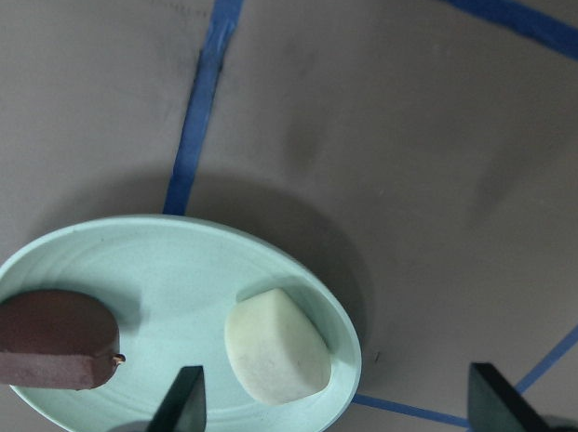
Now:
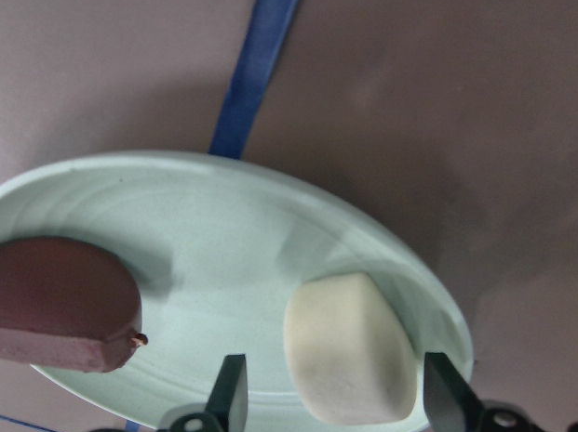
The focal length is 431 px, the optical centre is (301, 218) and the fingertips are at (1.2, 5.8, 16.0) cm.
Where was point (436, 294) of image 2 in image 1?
[326, 295]
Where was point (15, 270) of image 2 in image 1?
[24, 313]
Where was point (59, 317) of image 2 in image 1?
[58, 342]
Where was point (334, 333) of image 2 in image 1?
[258, 328]
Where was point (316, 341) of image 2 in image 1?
[247, 336]
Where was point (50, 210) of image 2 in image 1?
[49, 268]
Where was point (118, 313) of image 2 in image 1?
[102, 337]
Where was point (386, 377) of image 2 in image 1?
[297, 354]
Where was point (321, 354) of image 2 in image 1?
[251, 344]
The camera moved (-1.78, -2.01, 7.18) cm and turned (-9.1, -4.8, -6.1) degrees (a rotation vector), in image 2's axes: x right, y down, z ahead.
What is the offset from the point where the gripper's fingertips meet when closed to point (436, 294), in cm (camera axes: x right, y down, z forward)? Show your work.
Match in image 1: (326, 295)
Lens distortion: small
Without the rotation = (326, 295) rotated by (9.1, 4.8, 6.1) degrees = (357, 230)
Shift in x = 357 - 436 = -79 px
Pixels from centre = 357 - 301 = 56 px
Depth = (focal length * move right - pixels from centre * move ahead) / shift = (431 * (-1.78) - 56 * 7.18) / (-79) = (-767.18 - 402.08) / (-79) = -1169.26 / (-79) = 14.8 cm
Right of the camera = (x - centre x) * depth / focal length = (436 - 301) * 14.8 / 431 = 4.6 cm
Down from the camera = (y - centre y) * depth / focal length = (294 - 218) * 14.8 / 431 = 2.6 cm
From the fingertips = (right, down, depth) - fingertips = (4.6, 2.6, 14.8) - (1.2, 5.8, 16.0) = (3.4, -3.2, -1.2) cm
Would closing now pinch that exact spot? no
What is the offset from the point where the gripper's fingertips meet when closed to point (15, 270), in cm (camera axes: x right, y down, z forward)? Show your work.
Match in image 1: (24, 313)
Lens distortion: small
Without the rotation = (24, 313) rotated by (9.1, 4.8, 6.1) degrees = (72, 214)
Shift in x = 72 - 15 = 57 px
Pixels from centre = 72 - 301 = -229 px
Depth = (focal length * move right - pixels from centre * move ahead) / shift = (431 * (-1.78) - (-229) * 7.18) / 57 = (-767.18 - (-1644.22)) / 57 = 877.04 / 57 = 15.4 cm
Right of the camera = (x - centre x) * depth / focal length = (15 - 301) * 15.4 / 431 = -10.2 cm
Down from the camera = (y - centre y) * depth / focal length = (270 - 218) * 15.4 / 431 = 1.9 cm
From the fingertips = (right, down, depth) - fingertips = (-10.2, 1.9, 15.4) - (1.2, 5.8, 16.0) = (-11.4, -3.9, -0.6) cm
Would closing now pinch that exact spot? no
